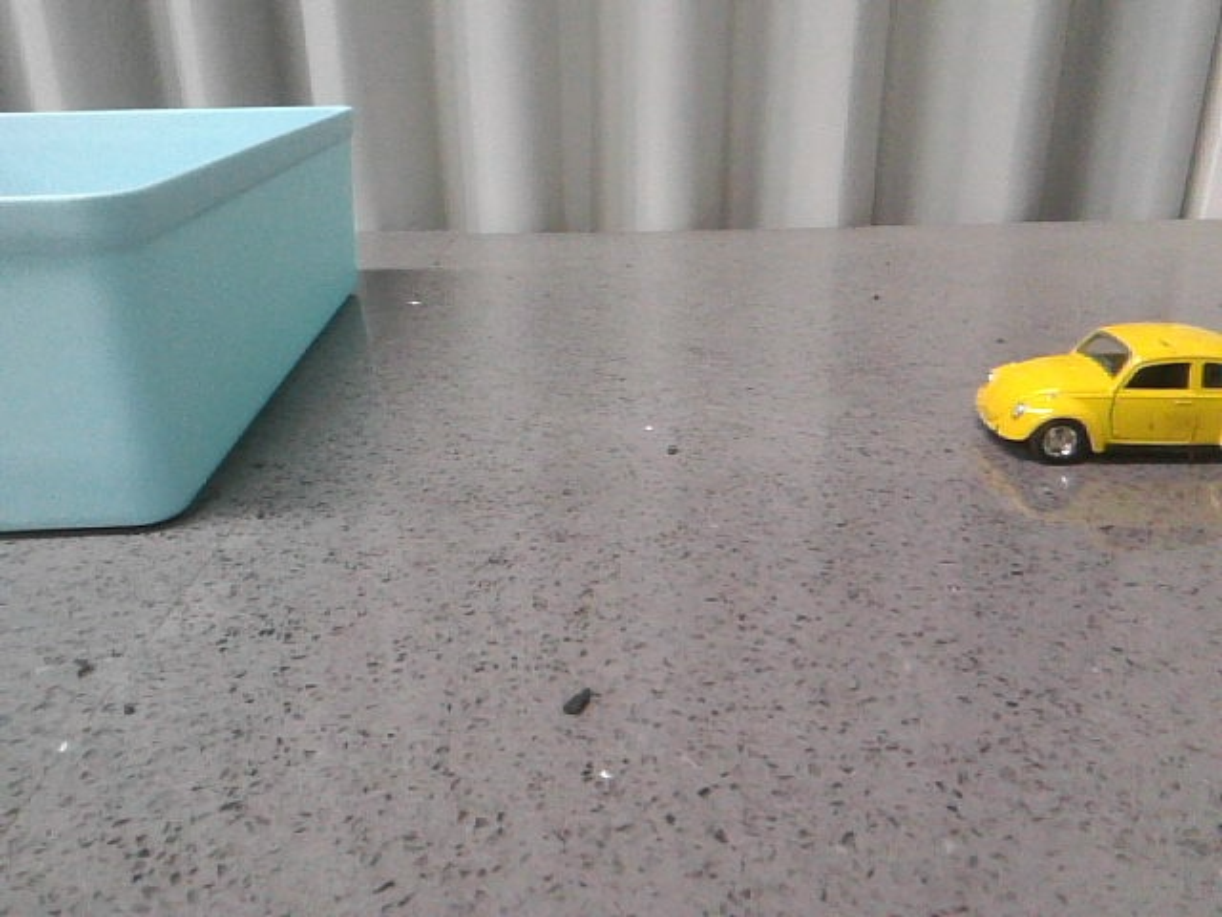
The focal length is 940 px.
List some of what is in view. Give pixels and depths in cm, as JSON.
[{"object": "yellow toy beetle car", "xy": [1121, 383], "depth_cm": 31.5}, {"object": "grey pleated curtain", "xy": [470, 115], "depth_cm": 71.0}]
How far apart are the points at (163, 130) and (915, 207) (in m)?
0.558
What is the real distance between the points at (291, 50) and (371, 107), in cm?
12.9
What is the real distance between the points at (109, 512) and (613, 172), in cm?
58.0
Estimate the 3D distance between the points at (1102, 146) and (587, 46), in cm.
41.2
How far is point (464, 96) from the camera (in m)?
0.718
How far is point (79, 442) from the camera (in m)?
0.271
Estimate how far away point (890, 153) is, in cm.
78.0
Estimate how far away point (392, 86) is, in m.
0.726
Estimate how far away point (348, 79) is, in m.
0.692
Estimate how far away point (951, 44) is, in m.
0.714
